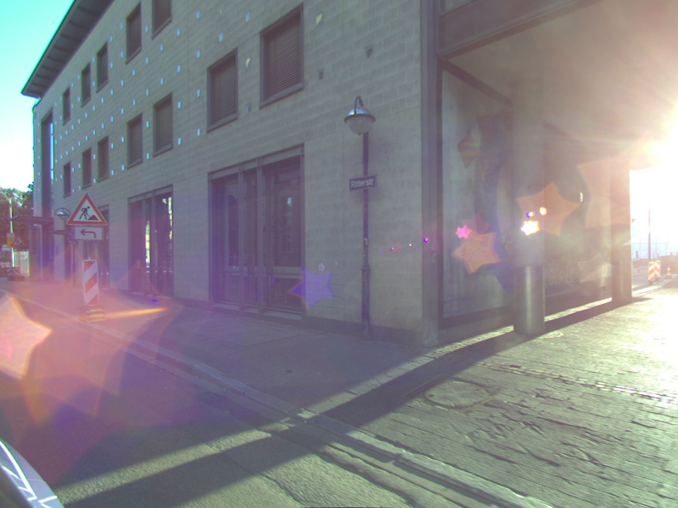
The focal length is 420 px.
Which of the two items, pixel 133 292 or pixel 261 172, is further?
pixel 133 292

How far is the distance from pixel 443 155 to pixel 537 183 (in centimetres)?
188

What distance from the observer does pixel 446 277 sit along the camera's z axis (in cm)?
628

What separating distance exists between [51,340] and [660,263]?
24.7 metres

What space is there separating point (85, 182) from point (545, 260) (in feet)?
64.9

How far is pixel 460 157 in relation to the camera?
21.7 ft

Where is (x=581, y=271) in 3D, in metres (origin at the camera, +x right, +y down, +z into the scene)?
(6.31, 0.43, 10.86)

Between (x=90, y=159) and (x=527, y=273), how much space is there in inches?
776

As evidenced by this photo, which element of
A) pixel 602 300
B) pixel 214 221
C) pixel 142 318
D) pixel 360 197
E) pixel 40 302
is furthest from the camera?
pixel 40 302

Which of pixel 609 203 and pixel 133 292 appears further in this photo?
pixel 133 292

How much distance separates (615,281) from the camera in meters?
13.2

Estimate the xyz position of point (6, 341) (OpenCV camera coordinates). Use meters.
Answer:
(-6.10, 1.57, 7.91)

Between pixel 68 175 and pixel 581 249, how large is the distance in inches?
924

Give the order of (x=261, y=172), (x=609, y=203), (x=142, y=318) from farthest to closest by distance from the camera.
(x=609, y=203) > (x=142, y=318) > (x=261, y=172)

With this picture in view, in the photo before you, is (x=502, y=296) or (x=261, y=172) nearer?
(x=502, y=296)

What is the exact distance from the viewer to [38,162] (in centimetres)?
2669

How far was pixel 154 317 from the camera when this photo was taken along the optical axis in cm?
1026

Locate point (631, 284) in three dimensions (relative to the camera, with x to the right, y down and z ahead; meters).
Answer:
(8.18, 0.84, 11.64)

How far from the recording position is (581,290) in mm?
10804

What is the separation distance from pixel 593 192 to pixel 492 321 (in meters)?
7.02

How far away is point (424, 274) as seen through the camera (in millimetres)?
6046

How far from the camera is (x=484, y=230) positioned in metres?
7.10

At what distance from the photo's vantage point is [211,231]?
1074 cm
